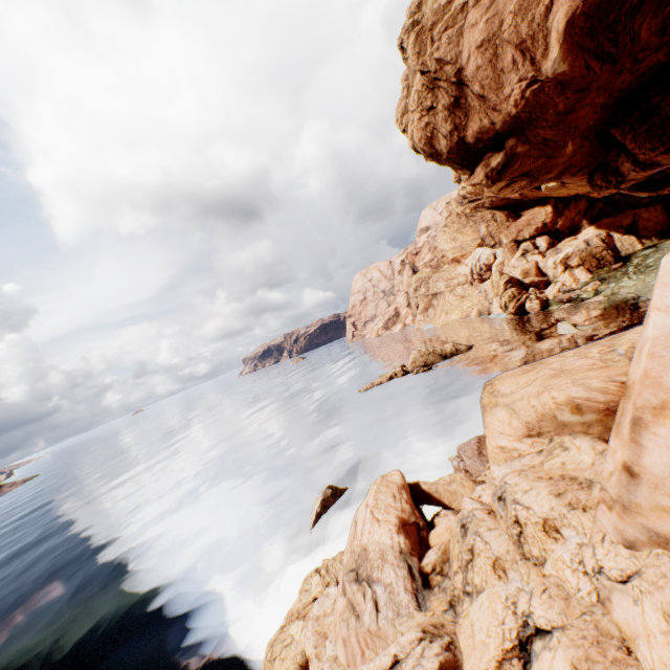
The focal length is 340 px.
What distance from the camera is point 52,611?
22.8 meters

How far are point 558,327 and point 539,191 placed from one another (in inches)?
1135

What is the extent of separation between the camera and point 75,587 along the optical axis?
24859 mm

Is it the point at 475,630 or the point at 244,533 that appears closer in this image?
the point at 475,630

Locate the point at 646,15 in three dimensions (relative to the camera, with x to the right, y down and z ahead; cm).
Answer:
(1917, -1969, 2062)

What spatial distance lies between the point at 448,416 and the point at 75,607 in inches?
1163

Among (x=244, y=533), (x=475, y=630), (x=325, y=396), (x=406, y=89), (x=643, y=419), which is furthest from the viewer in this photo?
(x=325, y=396)

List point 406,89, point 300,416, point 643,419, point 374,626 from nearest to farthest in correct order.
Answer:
point 643,419
point 374,626
point 406,89
point 300,416

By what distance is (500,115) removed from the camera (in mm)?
26797

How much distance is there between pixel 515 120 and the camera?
26672 mm

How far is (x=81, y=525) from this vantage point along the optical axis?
40.0 meters

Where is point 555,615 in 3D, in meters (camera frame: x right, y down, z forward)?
(3.08, 3.92, 4.68)

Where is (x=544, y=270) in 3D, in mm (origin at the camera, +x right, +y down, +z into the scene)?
(36184, -11099, 57750)

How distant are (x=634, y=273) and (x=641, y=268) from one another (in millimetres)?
1002

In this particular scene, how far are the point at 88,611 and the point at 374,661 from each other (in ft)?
81.8

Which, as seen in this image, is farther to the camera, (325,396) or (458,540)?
(325,396)

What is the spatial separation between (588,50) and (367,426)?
32.7 metres

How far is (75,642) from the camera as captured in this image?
733 inches

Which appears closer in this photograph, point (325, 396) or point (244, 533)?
point (244, 533)

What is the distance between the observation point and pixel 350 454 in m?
28.5

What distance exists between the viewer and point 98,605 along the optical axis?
21.3 meters

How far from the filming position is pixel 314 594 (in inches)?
480

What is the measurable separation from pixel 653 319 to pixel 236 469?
39.2 m
